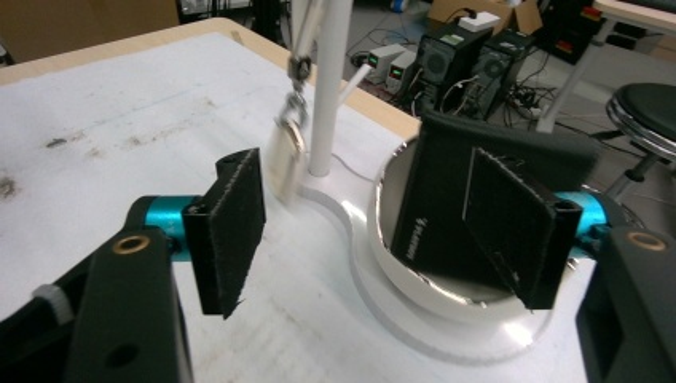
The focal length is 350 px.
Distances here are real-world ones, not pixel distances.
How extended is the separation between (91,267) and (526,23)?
8.738 feet

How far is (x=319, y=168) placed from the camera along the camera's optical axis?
1.074 ft

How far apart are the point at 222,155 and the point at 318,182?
109 mm

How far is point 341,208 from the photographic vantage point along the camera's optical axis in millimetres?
310

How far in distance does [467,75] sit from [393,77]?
1.148ft

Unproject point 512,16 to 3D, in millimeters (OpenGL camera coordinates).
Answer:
(1048, 1043, -2060)

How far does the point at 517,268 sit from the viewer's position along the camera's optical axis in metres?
0.086

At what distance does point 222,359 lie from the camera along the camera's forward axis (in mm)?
222

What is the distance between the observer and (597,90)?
1.957m

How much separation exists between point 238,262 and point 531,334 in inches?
9.55

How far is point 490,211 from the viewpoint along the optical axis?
0.099 metres

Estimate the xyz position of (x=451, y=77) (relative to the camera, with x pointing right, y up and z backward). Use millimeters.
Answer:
(493, 490, -1490)

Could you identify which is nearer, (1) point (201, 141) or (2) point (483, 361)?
(2) point (483, 361)

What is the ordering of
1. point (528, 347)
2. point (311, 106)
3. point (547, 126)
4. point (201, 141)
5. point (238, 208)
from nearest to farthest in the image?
point (238, 208) < point (528, 347) < point (201, 141) < point (311, 106) < point (547, 126)

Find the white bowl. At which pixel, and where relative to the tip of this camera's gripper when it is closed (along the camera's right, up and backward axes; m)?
(399, 276), offset (0.031, -0.048, -0.108)

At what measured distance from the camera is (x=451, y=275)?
0.230 m

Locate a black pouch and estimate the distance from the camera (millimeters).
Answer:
(447, 198), 211 millimeters

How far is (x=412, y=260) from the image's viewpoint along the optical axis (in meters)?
0.238

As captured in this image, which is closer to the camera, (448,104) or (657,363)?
(657,363)
